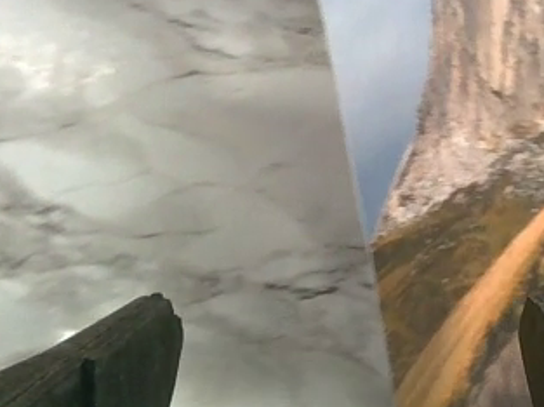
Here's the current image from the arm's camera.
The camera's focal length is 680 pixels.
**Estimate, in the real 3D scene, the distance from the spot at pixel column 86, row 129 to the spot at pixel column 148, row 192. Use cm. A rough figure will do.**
3 cm

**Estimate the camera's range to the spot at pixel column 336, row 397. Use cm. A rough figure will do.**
29 cm

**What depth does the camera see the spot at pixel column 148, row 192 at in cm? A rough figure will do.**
29 cm

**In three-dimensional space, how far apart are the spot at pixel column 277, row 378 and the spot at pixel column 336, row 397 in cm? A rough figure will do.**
3 cm

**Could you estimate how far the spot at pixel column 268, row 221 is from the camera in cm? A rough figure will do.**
29 cm

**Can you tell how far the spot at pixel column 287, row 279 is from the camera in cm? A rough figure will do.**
29 cm

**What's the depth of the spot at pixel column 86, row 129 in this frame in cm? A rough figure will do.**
29 cm

